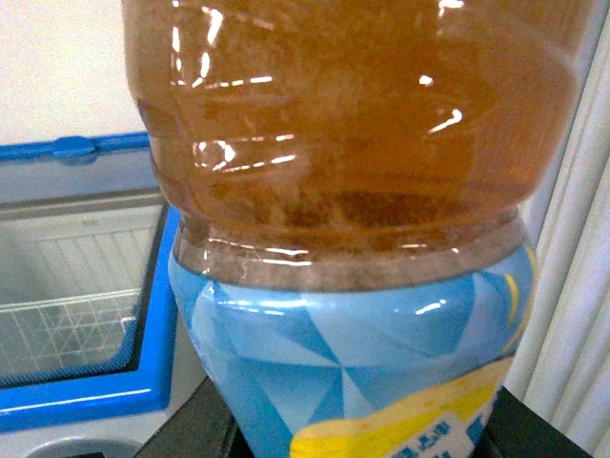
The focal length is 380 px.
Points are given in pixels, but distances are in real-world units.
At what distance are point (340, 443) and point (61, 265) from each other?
808 mm

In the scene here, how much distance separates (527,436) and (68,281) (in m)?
0.83

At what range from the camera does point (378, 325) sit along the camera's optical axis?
0.197ft

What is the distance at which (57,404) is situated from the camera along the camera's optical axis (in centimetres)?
32.3

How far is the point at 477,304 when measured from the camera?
7.0 cm

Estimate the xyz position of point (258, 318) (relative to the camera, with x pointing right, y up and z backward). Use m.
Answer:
(-0.008, -0.014, -0.064)

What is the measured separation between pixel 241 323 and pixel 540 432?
5.3 centimetres

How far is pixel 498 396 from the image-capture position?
68 millimetres

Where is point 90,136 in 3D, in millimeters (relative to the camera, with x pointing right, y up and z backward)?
(-435, 195, -760)

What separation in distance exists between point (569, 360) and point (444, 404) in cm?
47.6

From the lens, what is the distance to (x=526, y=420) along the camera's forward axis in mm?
64

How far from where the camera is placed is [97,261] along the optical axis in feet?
2.34

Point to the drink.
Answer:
(353, 191)

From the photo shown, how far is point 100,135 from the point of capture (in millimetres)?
760

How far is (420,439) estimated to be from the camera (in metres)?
0.06
